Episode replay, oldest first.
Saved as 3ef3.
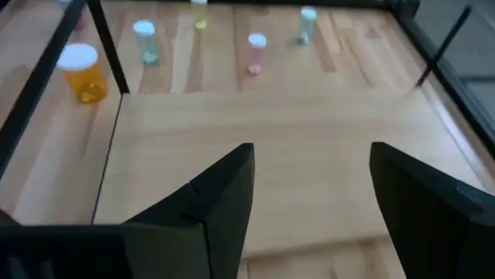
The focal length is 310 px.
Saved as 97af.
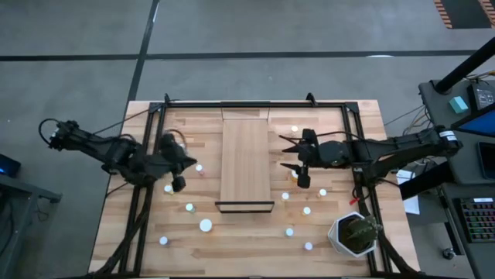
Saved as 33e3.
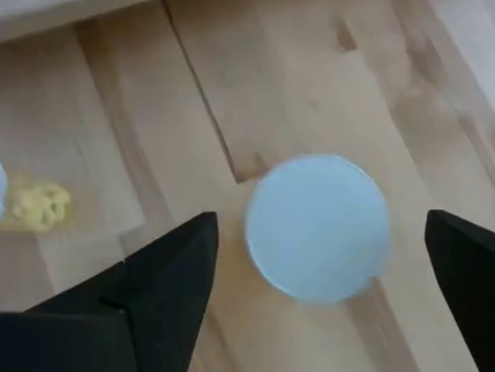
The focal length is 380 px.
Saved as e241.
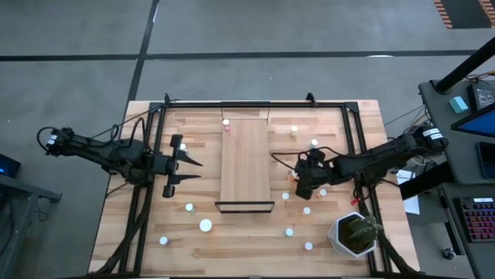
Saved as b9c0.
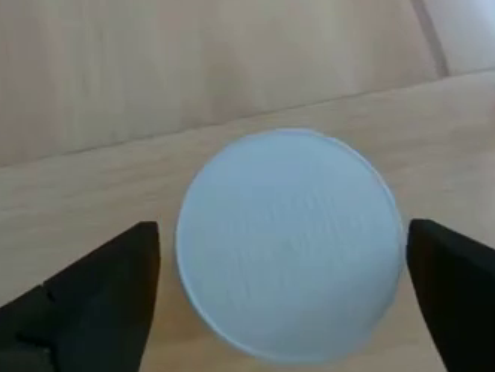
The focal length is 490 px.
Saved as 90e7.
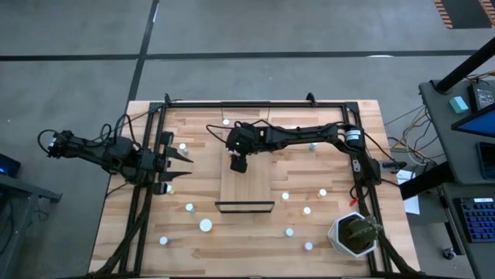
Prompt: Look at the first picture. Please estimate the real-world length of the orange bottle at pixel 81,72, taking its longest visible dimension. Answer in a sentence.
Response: The maximum extent of the orange bottle at pixel 81,72 is roughly 3.1 inches.

